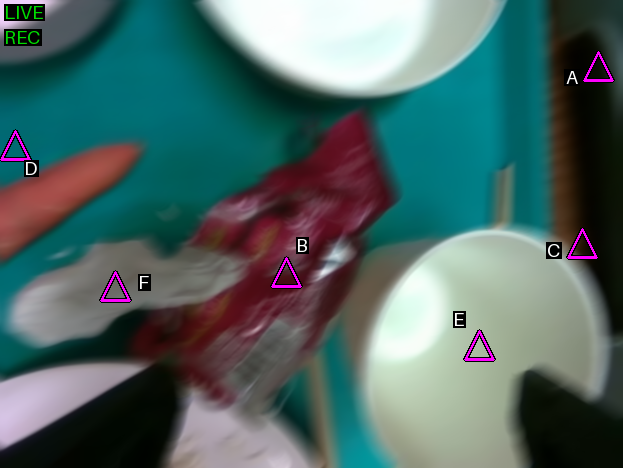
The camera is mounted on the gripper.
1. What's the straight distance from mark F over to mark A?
230mm
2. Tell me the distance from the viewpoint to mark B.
166mm
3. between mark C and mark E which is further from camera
mark C
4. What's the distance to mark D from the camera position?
174mm
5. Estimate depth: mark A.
187mm
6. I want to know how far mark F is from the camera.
155mm
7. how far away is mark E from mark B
81mm
